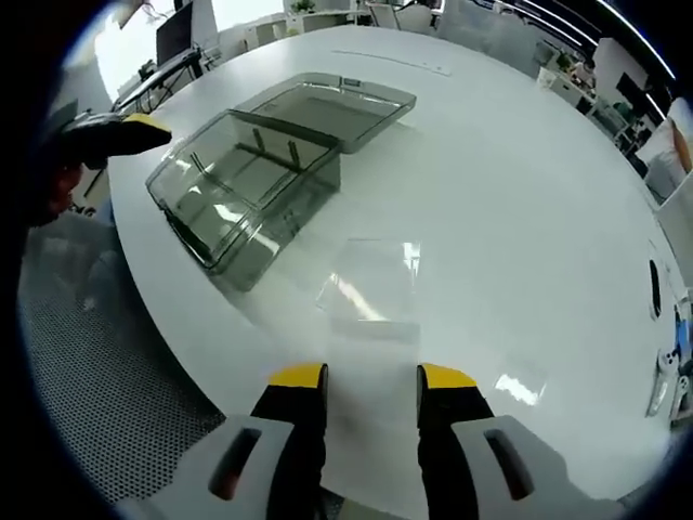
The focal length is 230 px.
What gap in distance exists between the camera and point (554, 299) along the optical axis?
14.2cm

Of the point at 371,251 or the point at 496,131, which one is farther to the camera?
the point at 496,131

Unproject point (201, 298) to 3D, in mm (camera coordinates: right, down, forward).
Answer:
(-123, 26, 140)

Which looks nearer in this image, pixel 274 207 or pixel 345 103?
pixel 274 207

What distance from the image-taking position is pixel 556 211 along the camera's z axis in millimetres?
181

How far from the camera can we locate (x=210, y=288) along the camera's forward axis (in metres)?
0.143

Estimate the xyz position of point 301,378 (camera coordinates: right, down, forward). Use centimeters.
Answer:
(-2.6, 4.8, 8.4)

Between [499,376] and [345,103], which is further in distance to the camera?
[345,103]

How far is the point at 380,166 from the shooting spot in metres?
0.190

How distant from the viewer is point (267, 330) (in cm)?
13.3

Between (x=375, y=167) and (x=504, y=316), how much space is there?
0.161 metres

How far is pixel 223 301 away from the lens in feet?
0.459

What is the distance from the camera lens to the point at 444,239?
0.161m

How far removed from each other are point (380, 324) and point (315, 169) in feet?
0.339

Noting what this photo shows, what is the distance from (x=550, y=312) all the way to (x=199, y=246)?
29.4 cm

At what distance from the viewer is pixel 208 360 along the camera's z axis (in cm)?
12.2

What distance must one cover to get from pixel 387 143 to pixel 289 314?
0.181 m

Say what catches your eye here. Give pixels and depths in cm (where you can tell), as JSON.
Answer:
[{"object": "clear guide box", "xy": [244, 191]}, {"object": "white table", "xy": [520, 195], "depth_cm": 18.5}, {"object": "clear divider sheet", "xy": [368, 284]}]
